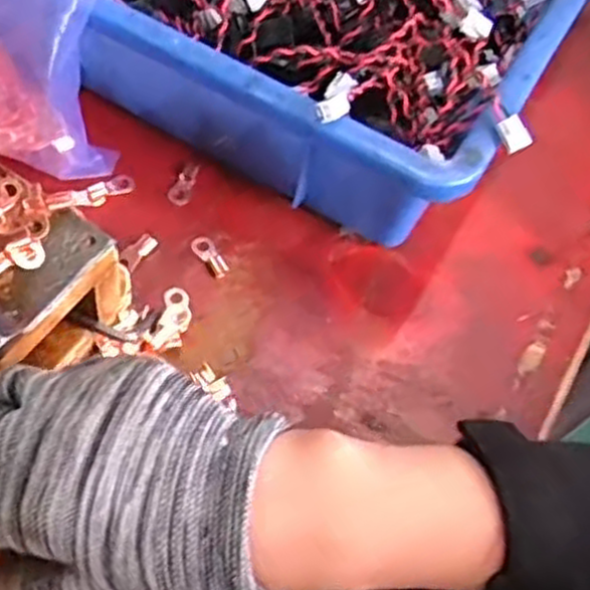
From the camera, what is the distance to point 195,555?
0.240 m

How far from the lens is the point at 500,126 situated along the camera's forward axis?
35.0 cm

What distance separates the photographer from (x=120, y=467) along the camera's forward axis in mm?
241

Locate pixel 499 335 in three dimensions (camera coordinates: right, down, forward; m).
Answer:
(0.096, 0.020, 0.393)

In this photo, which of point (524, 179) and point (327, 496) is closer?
point (327, 496)

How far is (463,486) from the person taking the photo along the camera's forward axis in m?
0.271

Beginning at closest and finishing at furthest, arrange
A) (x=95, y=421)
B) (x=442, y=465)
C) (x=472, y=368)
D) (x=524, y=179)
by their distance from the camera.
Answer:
(x=95, y=421)
(x=442, y=465)
(x=472, y=368)
(x=524, y=179)

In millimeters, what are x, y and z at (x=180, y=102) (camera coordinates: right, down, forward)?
(-59, -98, 391)

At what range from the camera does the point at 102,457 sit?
0.241 metres

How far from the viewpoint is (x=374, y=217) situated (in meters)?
0.385

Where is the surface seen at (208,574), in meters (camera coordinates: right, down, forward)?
(-0.027, 0.088, 0.243)

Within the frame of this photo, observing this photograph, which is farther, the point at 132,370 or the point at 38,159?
the point at 38,159

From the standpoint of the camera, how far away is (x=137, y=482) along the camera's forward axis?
0.791 ft

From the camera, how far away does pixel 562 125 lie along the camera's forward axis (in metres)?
0.475

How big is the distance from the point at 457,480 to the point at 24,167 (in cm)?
25.7

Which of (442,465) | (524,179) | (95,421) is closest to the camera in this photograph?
(95,421)

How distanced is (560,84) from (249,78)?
222 mm

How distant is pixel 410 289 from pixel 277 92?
11.9 centimetres

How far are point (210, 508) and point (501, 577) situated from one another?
9.9 cm

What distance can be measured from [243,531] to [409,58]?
0.819 feet

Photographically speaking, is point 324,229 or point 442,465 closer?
point 442,465

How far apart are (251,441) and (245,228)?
0.166 meters

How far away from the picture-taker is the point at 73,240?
0.306 meters
